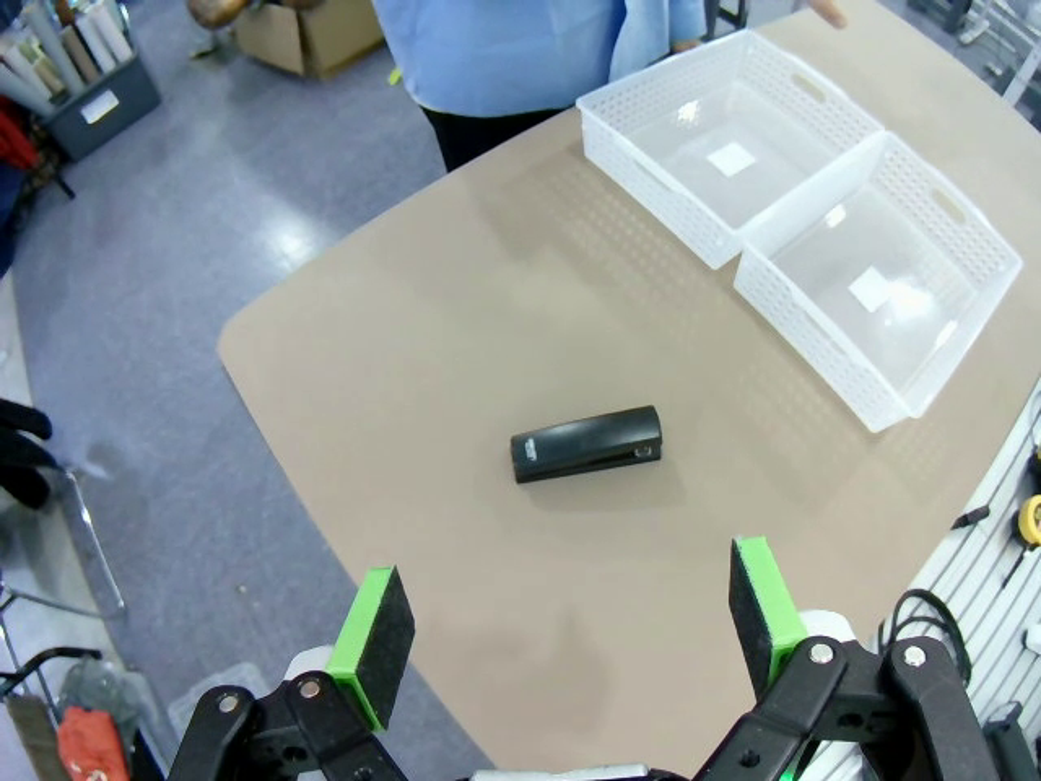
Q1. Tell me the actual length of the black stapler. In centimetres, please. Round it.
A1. 11 centimeters

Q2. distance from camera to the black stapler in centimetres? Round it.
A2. 43 centimeters

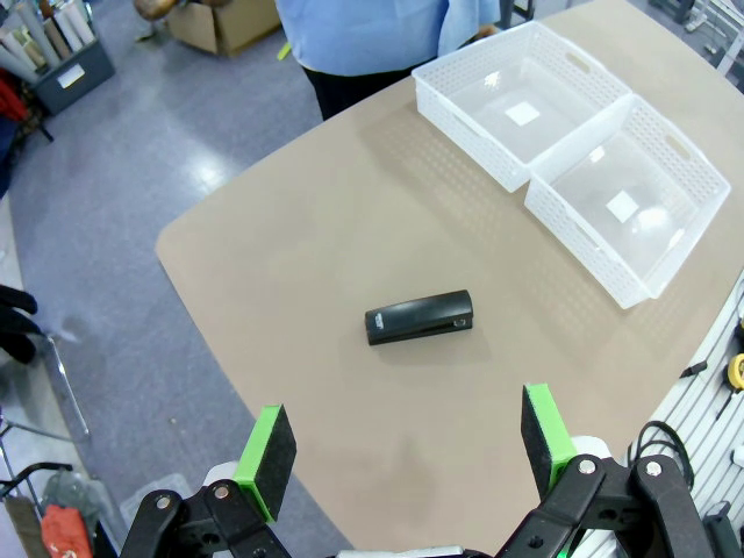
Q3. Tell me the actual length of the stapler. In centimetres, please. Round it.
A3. 11 centimeters

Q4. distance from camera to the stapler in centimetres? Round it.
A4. 43 centimeters

